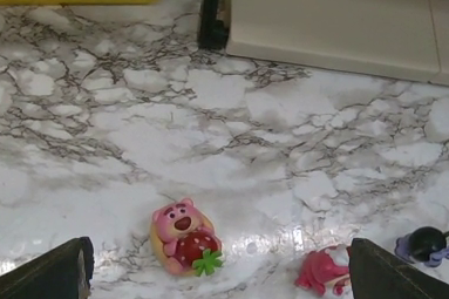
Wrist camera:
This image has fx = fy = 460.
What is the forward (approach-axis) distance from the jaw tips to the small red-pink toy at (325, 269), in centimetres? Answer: 10.8 centimetres
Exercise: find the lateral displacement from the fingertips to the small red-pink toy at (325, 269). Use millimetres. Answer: 76 millimetres right
